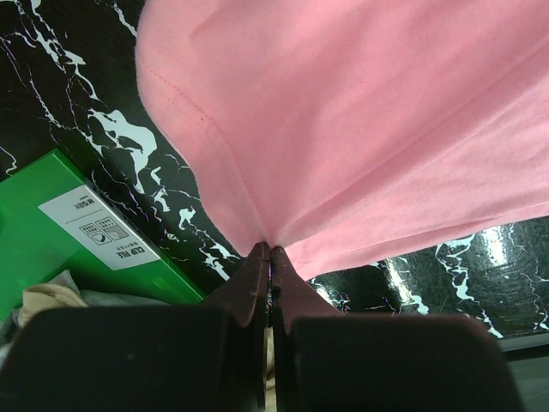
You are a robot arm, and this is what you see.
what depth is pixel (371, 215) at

About 8.2 inches from the camera.

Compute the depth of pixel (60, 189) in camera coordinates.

It's about 8.0 inches away.

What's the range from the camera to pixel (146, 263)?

Its depth is about 9.5 inches.

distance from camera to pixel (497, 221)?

About 7.8 inches from the camera.

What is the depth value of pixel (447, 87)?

The depth is 6.3 inches.

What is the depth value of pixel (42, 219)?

9.0 inches from the camera.

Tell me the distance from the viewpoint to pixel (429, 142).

Somewhere near 6.9 inches.

